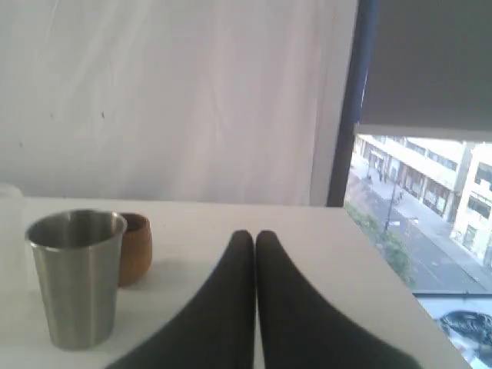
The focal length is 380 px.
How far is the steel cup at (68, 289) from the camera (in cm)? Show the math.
Real size ≈ 14.2 cm
Opposite edges: (60, 347), (79, 210)
Size in pixels = √((79 − 60)² + (347 − 210)²) = 138 px
Depth = focal length × real size ÷ size in pixels = 380 × 14.2 ÷ 138 = 39.1 cm
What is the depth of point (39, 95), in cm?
76.7
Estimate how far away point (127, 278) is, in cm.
51.7
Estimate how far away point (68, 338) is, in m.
0.392
